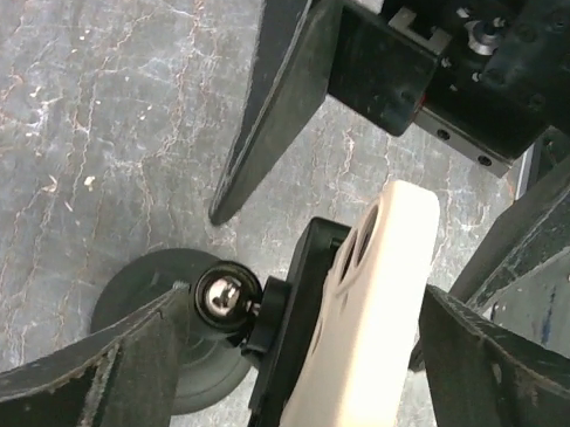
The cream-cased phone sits 7 centimetres from the gripper's fingertips.
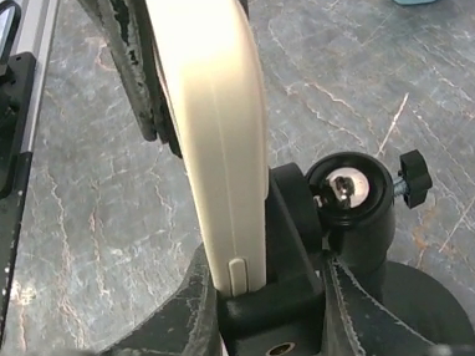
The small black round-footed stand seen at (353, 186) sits 3 centimetres from the gripper's fingertips.
